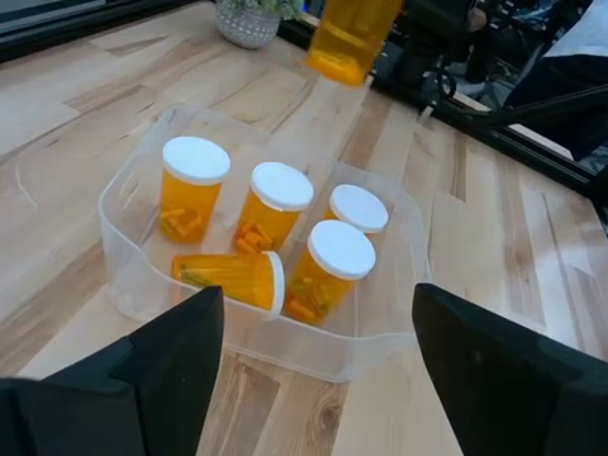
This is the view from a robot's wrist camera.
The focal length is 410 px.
The spot at pixel (549, 294) — depth? Give it in cm. -> 44.5
depth check: the spot at pixel (96, 28) vs the spot at pixel (293, 234), which is farther -> spot at pixel (96, 28)
closer one? the spot at pixel (145, 390) / the spot at pixel (540, 137) -> spot at pixel (145, 390)
distance from camera to the spot at pixel (546, 117)? Give it in cm. -> 63.3
What is the Euclidean distance between the spot at pixel (293, 234) and the spot at pixel (96, 28)? Give it in cm. -> 35.6
What's the z-distance of the spot at pixel (133, 150) from the camera? Give it in cm. -> 35.4
